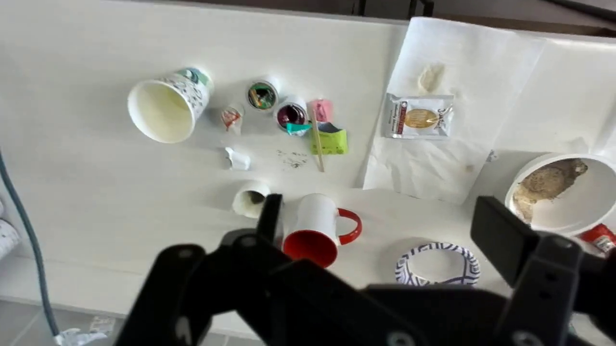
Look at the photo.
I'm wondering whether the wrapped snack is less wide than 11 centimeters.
yes
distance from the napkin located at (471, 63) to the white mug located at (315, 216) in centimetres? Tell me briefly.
I get 31.9 centimeters.
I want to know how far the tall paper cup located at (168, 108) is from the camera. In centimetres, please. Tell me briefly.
Its depth is about 49.5 centimeters.
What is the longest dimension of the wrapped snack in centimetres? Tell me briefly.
Around 9.9 centimeters long.
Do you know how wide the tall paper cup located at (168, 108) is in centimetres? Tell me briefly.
It's about 11.1 centimeters across.
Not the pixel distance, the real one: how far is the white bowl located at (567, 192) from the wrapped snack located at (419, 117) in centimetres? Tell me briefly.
Approximately 27.2 centimeters.
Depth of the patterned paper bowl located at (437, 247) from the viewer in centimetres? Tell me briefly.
Roughly 64.9 centimeters from the viewpoint.
